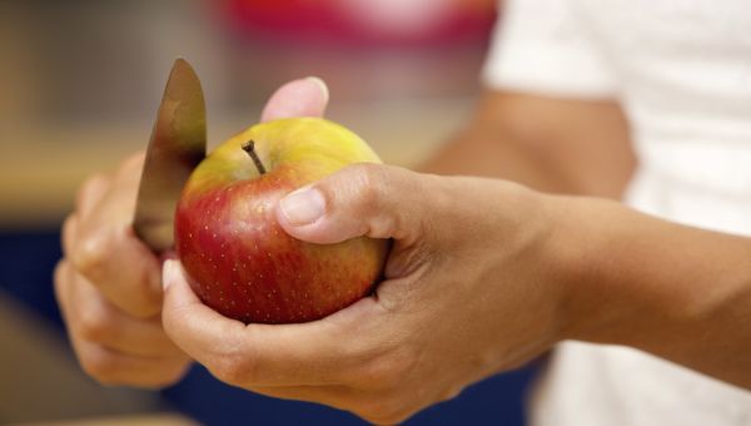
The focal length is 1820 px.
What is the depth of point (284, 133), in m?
0.692
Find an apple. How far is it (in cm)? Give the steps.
Position in the image: (253, 233)
Edges: (270, 123), (270, 321)
Apparent span = 321 - 123 = 198 px
Real span ≈ 7.2 cm
Distance = focal length · real span / apparent span = 1820 · 7.2 / 198 = 66.2 cm
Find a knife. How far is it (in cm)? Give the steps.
Position in the image: (170, 157)
Edges: (150, 247), (190, 67)
Apparent span = √((190 - 150)² + (247 - 67)²) = 184 px
Real span ≈ 7.2 cm
Distance = focal length · real span / apparent span = 1820 · 7.2 / 184 = 71.2 cm
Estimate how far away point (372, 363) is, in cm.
64.9
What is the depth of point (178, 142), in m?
0.702
